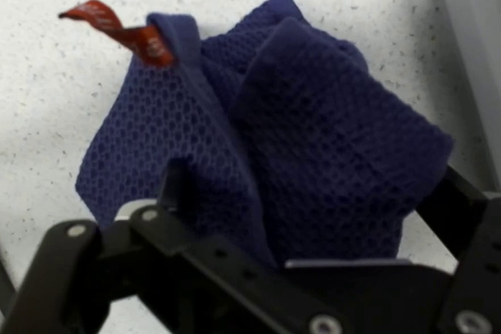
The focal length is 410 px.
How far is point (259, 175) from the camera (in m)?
0.140
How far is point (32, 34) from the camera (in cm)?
21.8
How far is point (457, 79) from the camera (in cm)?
17.9
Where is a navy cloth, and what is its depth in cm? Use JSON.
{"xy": [315, 156], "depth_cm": 13.1}
